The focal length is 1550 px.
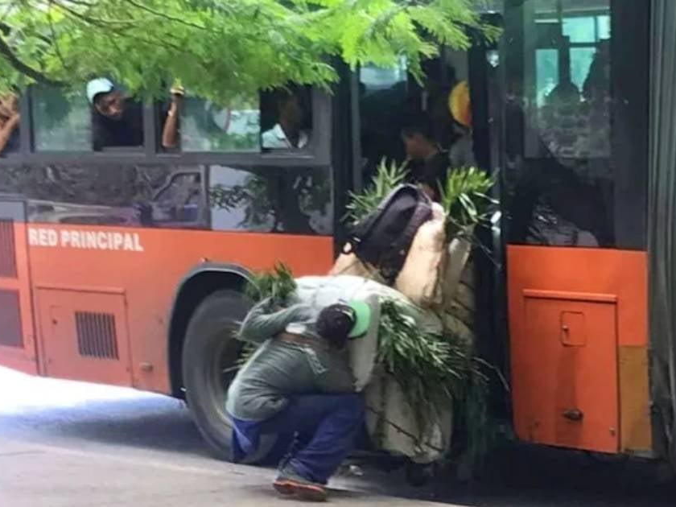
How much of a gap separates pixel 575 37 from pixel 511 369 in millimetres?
1707

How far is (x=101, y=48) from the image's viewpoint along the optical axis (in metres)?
7.60

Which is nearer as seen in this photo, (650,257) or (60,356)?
(650,257)

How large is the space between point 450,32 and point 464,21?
95 mm

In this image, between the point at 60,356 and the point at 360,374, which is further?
the point at 60,356

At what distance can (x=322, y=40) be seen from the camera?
25.5ft

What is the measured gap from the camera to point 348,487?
28.8 feet

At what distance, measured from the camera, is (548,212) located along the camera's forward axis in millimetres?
7712

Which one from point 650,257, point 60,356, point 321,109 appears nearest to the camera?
point 650,257

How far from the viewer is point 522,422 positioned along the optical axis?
7957mm

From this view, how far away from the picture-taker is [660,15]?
707cm

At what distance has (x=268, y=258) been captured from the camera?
9.06 m

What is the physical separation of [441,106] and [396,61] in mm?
439

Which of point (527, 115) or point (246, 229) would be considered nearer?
point (527, 115)

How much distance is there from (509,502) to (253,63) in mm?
2725

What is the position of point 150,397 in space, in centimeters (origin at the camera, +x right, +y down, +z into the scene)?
(-154, 118, 1268)

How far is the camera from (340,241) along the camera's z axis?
28.5 ft

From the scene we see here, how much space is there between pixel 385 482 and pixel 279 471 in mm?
1258

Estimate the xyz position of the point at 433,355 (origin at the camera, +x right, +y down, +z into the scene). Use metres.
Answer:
(0.47, 0.50, 7.66)

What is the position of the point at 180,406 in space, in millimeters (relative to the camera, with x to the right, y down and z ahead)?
(-1223, 1185, 12057)

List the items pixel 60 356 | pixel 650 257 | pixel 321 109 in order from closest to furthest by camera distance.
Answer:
pixel 650 257 → pixel 321 109 → pixel 60 356

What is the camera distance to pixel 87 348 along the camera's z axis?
10286 millimetres

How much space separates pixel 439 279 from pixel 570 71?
47.9 inches
